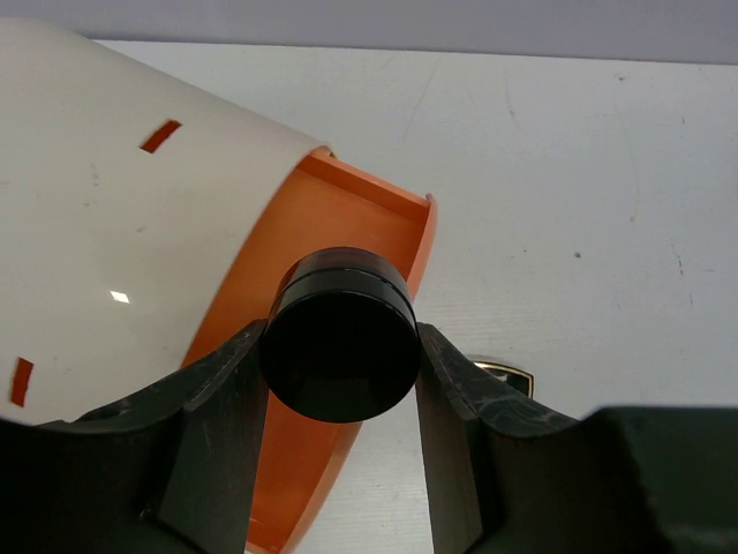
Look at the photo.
Prompt: To grasp the black round jar, what opening width is needed? (Unit: centimeters)
Response: 4.4

Prompt: Looking at this photo, is the cream cylinder or the black round jar farther from where the picture was taken?
Response: cream cylinder

Prompt: If you measured straight from the cream cylinder at (115, 231) to the black round jar at (340, 346) with a ruler, what would you get? (Unit: centimeters)
Response: 11.1

